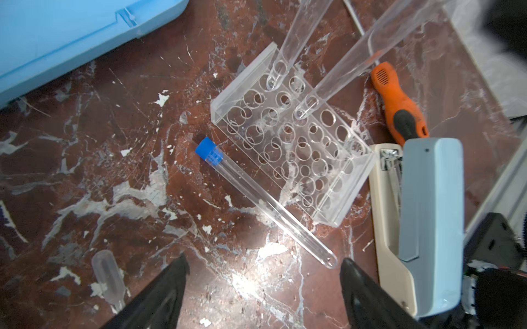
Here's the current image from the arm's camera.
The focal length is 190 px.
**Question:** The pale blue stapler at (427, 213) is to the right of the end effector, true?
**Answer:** Yes

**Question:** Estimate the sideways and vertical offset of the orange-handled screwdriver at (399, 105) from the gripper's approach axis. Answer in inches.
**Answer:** Right by 6.0 in, up by 2.0 in

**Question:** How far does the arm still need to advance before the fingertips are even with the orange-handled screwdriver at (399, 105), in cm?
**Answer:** Approx. 14.2 cm

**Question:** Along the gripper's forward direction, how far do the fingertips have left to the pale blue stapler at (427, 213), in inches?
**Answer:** Approx. 2.2 in

